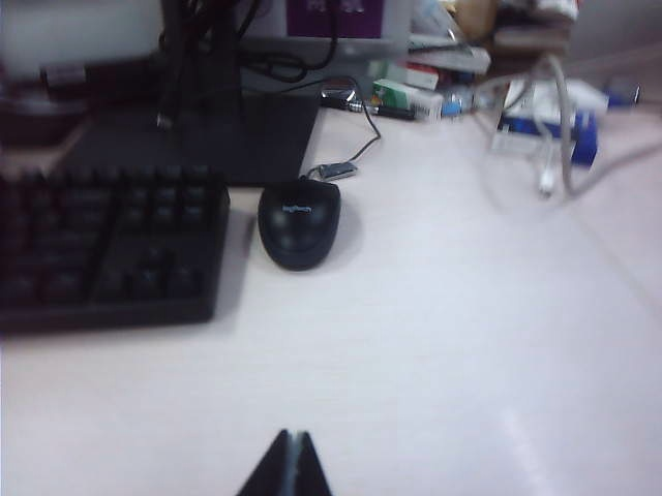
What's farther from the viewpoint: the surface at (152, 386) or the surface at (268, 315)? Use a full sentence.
When the surface at (152, 386) and the surface at (268, 315) are compared by camera distance, the farther is the surface at (268, 315).
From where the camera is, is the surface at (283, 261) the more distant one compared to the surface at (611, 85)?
No.
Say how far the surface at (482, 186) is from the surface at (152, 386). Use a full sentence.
Going straight from the surface at (482, 186) to the surface at (152, 386) covers 31.7 centimetres.
